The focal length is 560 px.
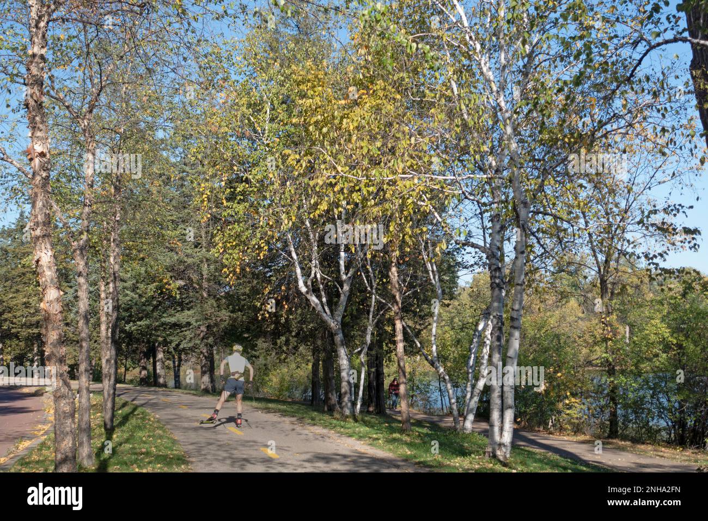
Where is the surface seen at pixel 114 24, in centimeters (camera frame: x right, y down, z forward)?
(-376, -370, 878)

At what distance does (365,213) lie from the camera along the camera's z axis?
12.7m

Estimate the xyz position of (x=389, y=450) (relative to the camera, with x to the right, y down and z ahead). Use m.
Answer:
(0.81, 4.29, 12.65)

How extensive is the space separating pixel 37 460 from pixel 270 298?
12.7 m

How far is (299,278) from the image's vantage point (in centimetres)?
1884

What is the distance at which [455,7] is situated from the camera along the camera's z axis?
1282 cm

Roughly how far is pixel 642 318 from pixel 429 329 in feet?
37.5

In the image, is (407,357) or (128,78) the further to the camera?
(407,357)

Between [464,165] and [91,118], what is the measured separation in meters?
8.66

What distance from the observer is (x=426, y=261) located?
55.8 ft

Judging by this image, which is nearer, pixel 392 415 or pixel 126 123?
pixel 126 123

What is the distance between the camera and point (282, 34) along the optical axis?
20.3 meters

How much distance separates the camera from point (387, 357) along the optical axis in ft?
97.9

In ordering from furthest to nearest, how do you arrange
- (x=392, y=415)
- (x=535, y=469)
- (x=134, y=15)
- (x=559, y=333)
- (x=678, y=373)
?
(x=392, y=415)
(x=559, y=333)
(x=678, y=373)
(x=535, y=469)
(x=134, y=15)

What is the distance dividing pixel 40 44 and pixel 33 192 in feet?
6.63

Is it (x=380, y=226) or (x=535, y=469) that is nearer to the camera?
(x=535, y=469)

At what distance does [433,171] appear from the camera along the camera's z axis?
529 inches

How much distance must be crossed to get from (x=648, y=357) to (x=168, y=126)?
20.5 metres

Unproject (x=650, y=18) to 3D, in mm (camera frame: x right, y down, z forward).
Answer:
(4703, -3839, 8875)

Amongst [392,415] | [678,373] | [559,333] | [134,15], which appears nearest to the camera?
[134,15]

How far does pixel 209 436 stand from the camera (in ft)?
44.1

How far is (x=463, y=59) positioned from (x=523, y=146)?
257cm

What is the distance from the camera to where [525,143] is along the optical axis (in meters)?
13.6
